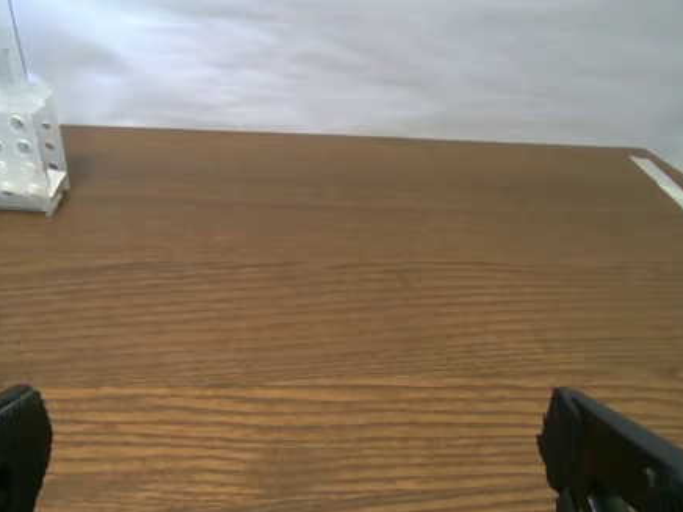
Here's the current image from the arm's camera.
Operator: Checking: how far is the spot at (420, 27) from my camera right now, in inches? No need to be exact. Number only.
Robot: 22
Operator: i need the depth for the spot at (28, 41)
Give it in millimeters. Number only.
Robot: 498
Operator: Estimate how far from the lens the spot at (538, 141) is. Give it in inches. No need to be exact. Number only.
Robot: 27
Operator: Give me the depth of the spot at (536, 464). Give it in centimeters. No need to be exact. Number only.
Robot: 29
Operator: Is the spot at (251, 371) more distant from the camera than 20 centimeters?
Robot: yes
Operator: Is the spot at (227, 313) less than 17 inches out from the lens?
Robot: yes
